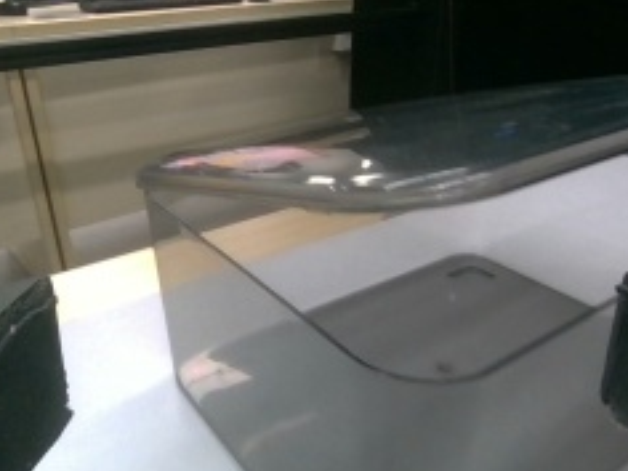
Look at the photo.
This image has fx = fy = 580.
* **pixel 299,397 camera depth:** 16.3 cm
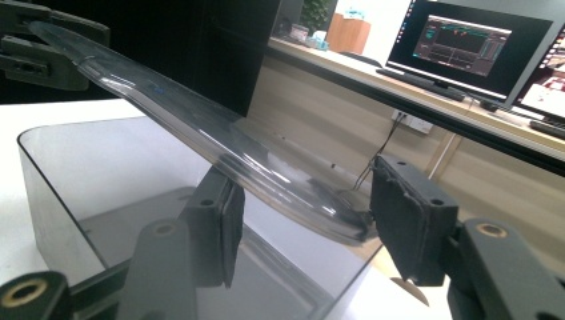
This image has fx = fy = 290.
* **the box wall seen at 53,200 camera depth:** 16.1 cm
